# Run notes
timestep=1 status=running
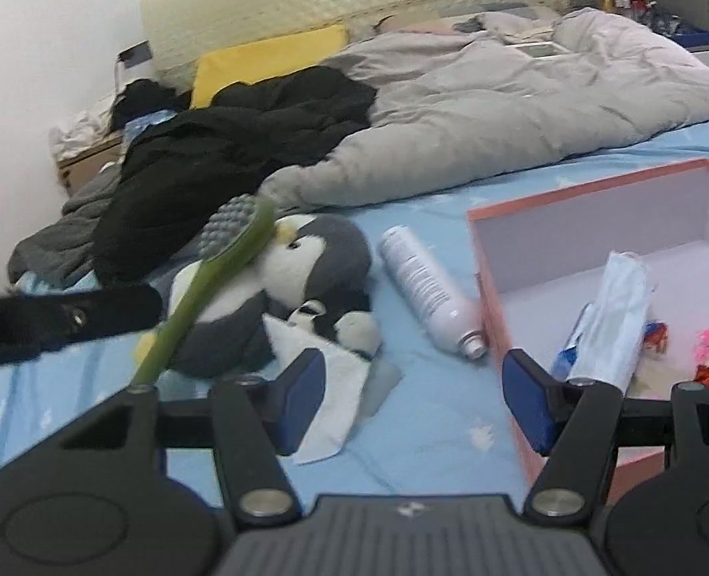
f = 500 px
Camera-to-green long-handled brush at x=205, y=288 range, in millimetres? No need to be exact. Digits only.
574
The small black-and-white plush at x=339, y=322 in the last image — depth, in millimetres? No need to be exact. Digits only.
560
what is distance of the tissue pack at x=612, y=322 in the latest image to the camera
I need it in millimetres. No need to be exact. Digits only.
395
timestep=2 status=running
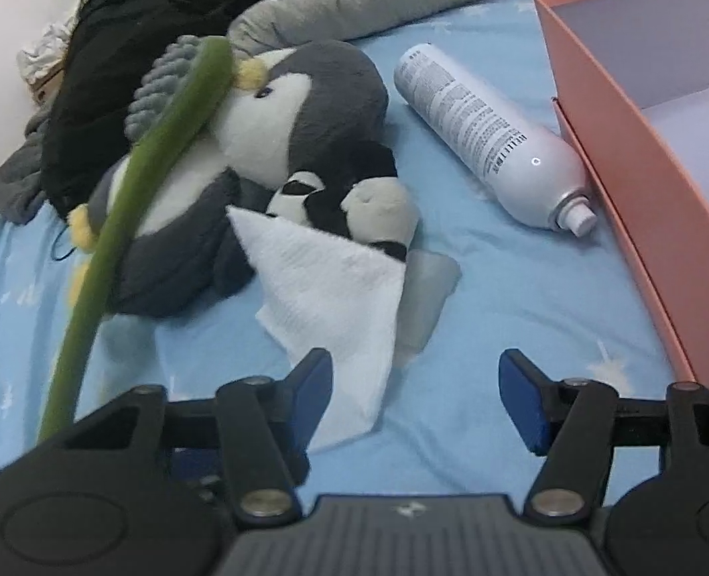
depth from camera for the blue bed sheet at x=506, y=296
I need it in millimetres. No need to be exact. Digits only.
290
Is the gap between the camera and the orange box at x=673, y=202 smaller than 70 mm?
No
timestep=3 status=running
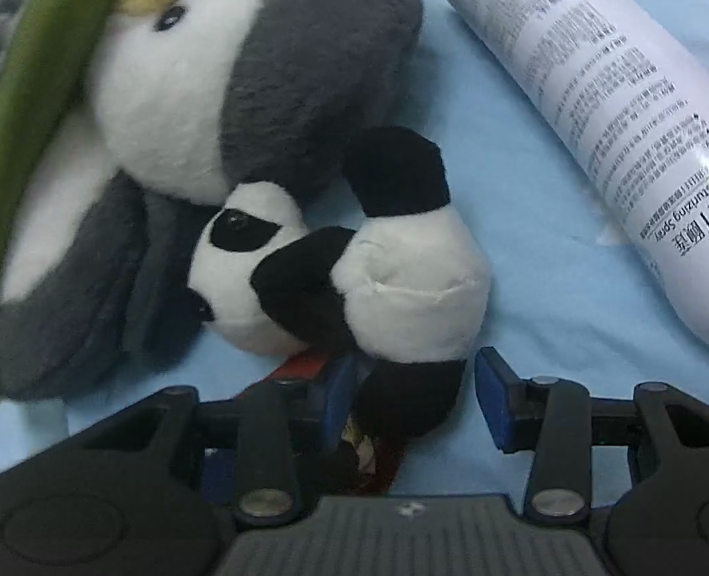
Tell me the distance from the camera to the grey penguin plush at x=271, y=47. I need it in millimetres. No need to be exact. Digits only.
154
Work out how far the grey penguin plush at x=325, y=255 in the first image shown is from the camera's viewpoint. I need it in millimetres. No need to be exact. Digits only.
594
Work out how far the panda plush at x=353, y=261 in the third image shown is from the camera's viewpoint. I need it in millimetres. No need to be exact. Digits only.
159
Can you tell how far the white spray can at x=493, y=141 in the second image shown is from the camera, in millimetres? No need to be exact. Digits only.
302
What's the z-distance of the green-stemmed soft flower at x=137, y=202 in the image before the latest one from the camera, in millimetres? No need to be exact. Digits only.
359
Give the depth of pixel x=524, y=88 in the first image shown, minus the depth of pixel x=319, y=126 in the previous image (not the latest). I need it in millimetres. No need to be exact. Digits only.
553
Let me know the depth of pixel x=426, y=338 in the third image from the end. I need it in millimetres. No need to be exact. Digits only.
556
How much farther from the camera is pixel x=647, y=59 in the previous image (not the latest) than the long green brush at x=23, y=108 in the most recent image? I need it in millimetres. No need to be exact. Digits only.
132
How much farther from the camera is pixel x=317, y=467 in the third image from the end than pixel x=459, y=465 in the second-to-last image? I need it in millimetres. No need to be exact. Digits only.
214
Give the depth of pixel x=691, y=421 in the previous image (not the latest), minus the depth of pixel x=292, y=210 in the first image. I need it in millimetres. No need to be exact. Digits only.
-743
